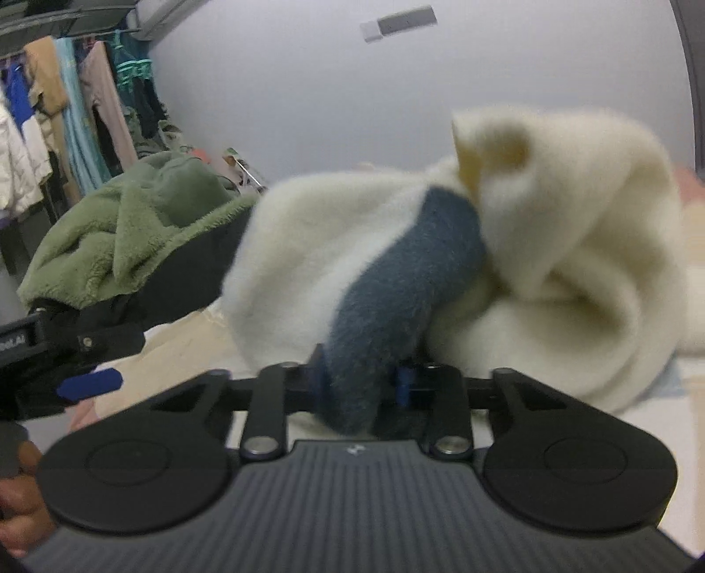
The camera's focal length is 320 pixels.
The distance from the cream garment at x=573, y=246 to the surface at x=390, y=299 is 3.6 in.
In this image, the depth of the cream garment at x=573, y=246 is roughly 5.1 in.
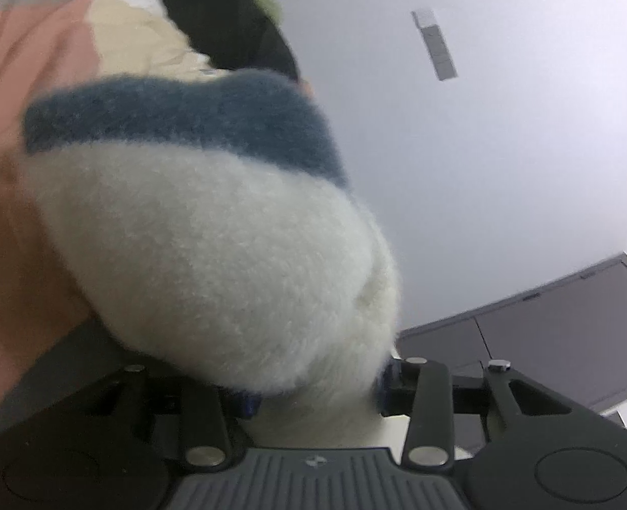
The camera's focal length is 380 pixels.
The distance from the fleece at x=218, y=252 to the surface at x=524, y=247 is 81.1 in.
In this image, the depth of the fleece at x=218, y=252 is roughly 3.1 in.
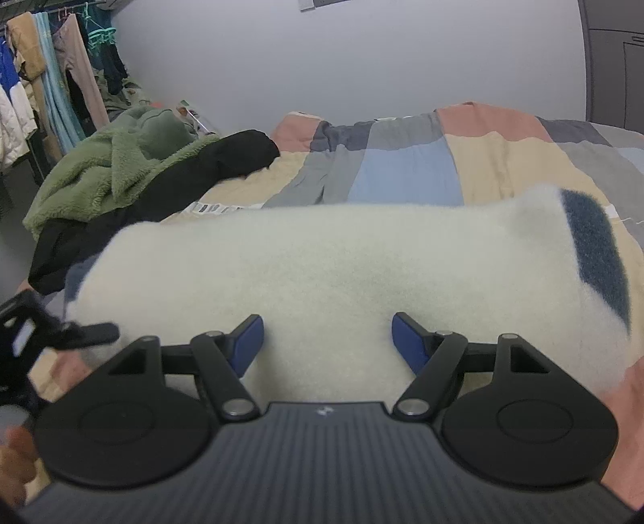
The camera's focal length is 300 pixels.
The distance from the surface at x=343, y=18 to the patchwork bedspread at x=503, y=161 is 53.9 in.
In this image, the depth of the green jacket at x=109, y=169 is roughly 22.3 in.
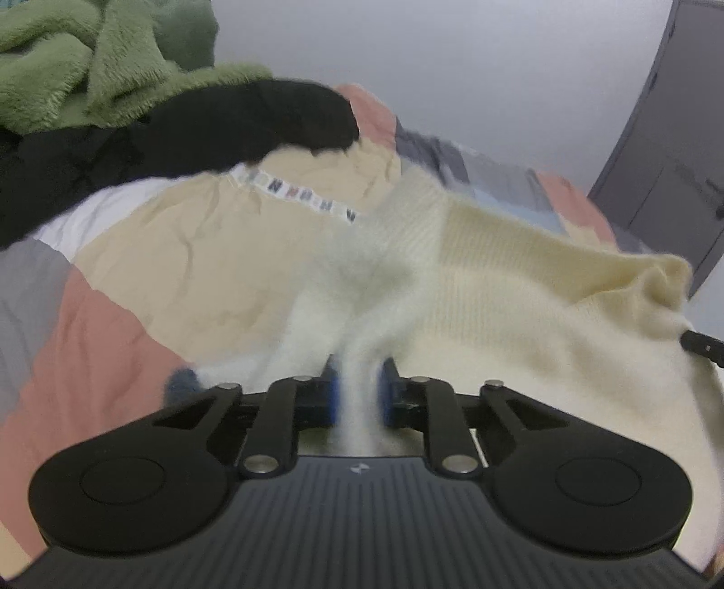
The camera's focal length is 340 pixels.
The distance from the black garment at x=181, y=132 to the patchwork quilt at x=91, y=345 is 9.0 in.
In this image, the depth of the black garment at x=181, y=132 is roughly 10.7 in.
